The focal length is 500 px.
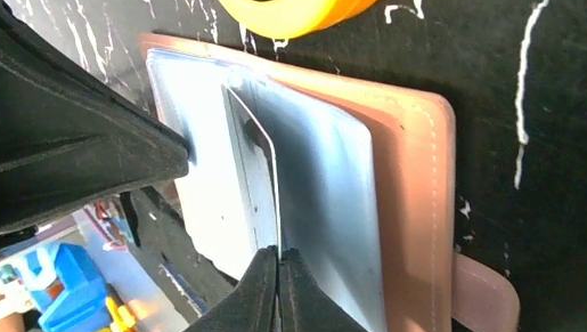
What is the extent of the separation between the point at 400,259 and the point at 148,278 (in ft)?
1.26

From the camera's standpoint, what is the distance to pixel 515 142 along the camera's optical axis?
0.313ft

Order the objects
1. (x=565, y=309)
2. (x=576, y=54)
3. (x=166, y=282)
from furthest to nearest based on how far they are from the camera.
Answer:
1. (x=166, y=282)
2. (x=565, y=309)
3. (x=576, y=54)

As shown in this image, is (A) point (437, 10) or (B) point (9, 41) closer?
(A) point (437, 10)

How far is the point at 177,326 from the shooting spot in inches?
18.21

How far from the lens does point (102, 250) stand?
65.3 cm

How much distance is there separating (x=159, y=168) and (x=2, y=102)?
0.06 m

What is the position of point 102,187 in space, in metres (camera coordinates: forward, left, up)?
(0.188, 0.074, -0.008)

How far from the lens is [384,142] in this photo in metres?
0.12

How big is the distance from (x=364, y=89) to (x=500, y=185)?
3.7 centimetres

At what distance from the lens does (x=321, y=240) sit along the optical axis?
5.91 inches

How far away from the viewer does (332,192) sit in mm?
136

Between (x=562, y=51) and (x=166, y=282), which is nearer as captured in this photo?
(x=562, y=51)

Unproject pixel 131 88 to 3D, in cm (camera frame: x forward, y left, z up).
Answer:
(26.5, 8.6, 4.1)

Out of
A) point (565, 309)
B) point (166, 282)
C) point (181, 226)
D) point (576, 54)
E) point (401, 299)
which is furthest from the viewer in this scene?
point (166, 282)

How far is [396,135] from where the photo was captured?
4.50 inches

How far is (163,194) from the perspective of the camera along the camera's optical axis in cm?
31.7

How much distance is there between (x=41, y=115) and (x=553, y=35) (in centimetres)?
15.4

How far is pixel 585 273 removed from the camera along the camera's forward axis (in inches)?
3.73

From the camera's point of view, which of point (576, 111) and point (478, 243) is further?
point (478, 243)

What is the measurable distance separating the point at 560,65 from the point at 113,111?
0.14 meters

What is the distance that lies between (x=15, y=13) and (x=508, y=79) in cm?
45.4

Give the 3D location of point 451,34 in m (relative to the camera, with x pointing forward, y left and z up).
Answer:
(0.097, -0.030, 0.025)
